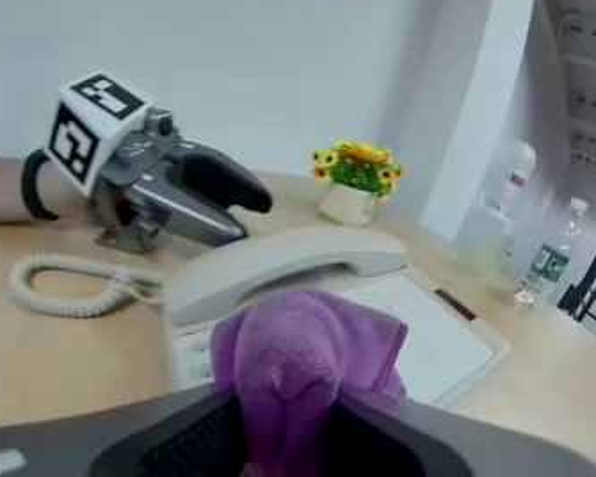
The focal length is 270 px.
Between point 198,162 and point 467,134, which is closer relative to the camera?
point 198,162

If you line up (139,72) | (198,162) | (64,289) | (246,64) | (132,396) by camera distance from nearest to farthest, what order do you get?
(132,396), (64,289), (198,162), (139,72), (246,64)

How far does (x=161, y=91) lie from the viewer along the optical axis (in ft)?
2.079

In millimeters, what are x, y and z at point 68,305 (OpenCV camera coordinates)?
(-168, 47, 155)

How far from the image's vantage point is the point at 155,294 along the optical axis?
0.211 m

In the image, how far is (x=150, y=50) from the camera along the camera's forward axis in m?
0.571

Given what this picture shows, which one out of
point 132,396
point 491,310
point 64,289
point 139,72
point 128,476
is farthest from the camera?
point 139,72

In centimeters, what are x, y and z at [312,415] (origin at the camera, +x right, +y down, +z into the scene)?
(0.5, 5.8, 7.7)

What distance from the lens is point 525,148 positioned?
1.330m

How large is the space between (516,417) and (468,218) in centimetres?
164.4

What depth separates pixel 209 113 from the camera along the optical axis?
28.83 inches

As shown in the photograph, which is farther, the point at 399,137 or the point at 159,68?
the point at 399,137

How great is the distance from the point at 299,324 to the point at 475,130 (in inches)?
55.33

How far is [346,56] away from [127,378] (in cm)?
109.4

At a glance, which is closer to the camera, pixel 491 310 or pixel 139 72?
pixel 491 310

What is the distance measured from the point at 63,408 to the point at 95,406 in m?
0.019

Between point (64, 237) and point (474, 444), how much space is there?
36.2 centimetres

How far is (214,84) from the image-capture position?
704mm

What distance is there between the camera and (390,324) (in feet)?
0.393

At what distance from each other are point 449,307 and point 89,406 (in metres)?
0.249

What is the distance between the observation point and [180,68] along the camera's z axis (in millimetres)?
634

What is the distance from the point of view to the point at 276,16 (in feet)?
2.273

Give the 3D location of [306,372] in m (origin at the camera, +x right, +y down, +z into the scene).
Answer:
(0.003, 0.043, 0.079)
